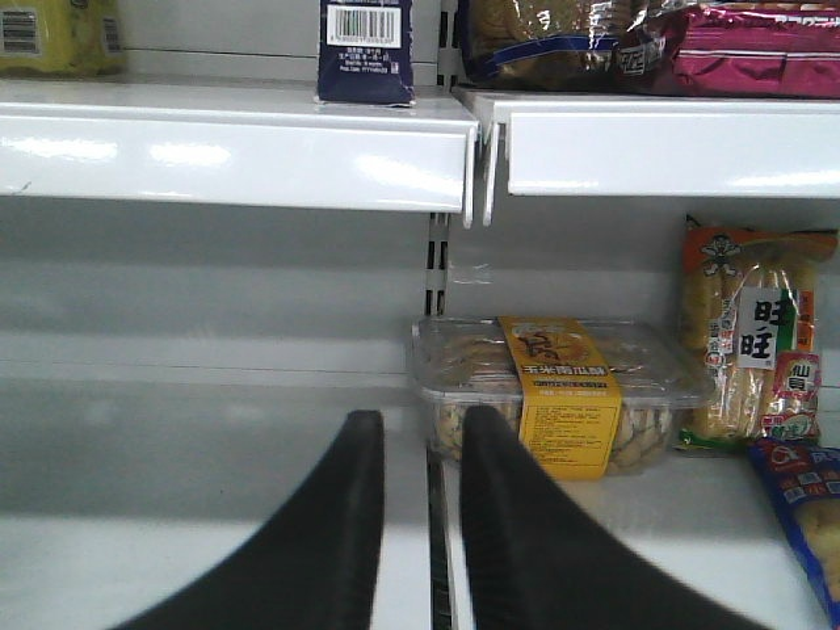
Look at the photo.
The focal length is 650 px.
### Ignore everything else; how wide is the yellow label? It may not be in the frame, in which case answer "unknown".
75mm.

